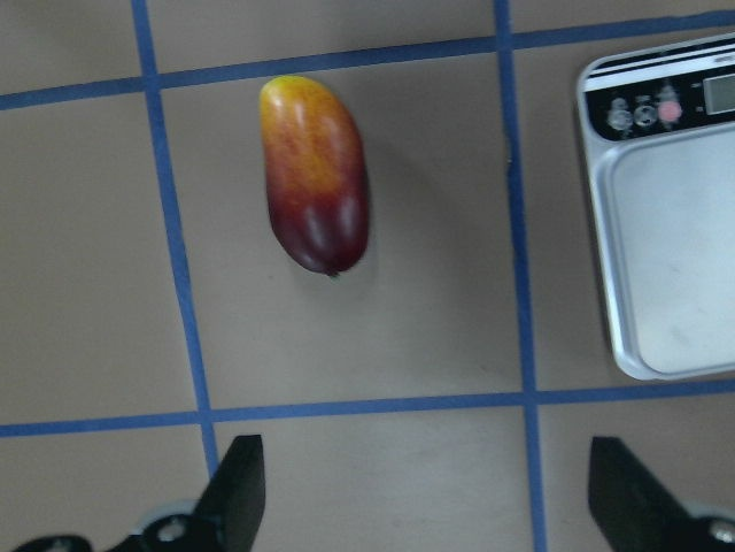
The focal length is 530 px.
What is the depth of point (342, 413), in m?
0.378
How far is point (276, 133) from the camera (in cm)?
31.2
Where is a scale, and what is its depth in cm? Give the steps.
Location: (679, 266)
Endpoints: (655, 47), (655, 378)
Size in the image = 378 − 47 = 331 px
True size ≈ 20.9 cm
Distance from the camera = focal length × true size / size in the image = 530 × 20.9 / 331 = 33.5 cm
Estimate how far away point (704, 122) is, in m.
0.322
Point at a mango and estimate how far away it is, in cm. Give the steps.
Location: (316, 174)
Endpoints: (306, 77), (325, 274)
Size in the image = √((325 − 306)² + (274 − 77)²) = 198 px
True size ≈ 12.0 cm
Distance from the camera = focal length × true size / size in the image = 530 × 12.0 / 198 = 32.1 cm
